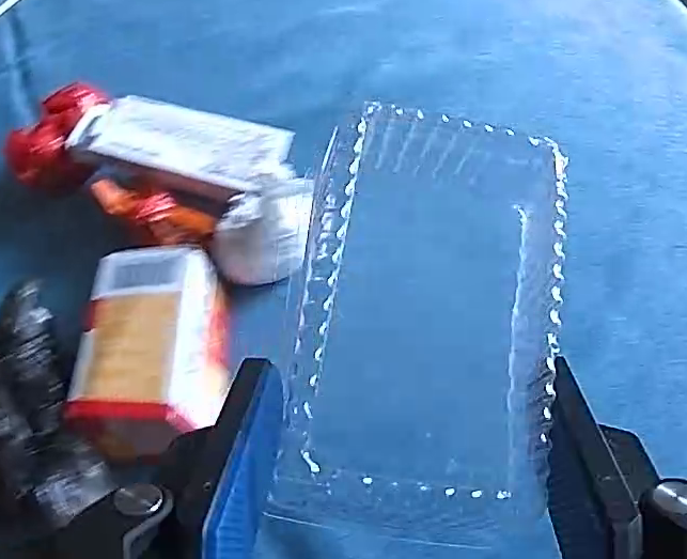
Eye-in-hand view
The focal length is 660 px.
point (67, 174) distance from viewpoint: 36.2 cm.
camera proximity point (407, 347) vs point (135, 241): Point (407, 347).
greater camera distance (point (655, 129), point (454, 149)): Point (655, 129).
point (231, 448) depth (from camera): 9.6 cm.
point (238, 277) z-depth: 30.8 cm.
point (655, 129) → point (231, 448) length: 32.9 cm.
